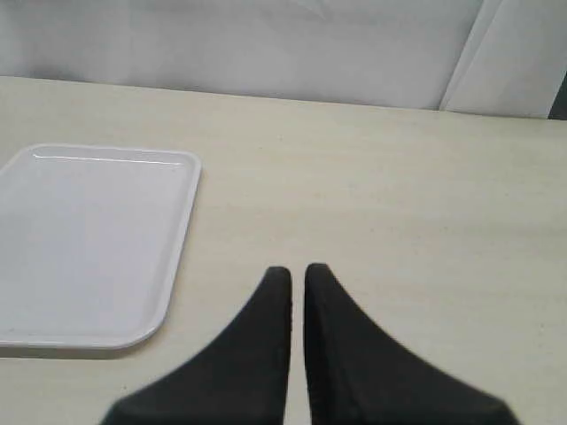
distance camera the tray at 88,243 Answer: Looks like 0.393 metres.
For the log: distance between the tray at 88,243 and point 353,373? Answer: I get 0.377 metres.
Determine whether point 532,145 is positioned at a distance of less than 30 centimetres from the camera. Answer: No.
